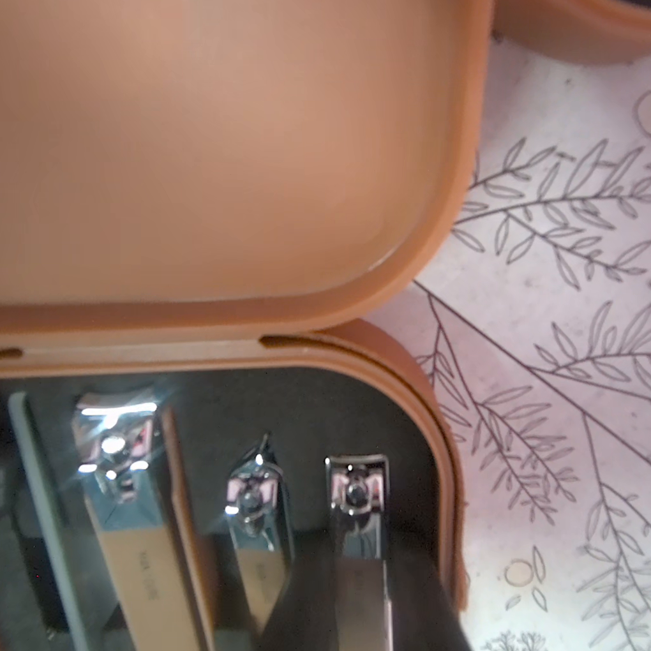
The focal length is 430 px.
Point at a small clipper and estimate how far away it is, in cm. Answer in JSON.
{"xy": [257, 502], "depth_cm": 8.9}
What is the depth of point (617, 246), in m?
0.09
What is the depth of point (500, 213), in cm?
8.4
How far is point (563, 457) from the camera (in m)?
0.10
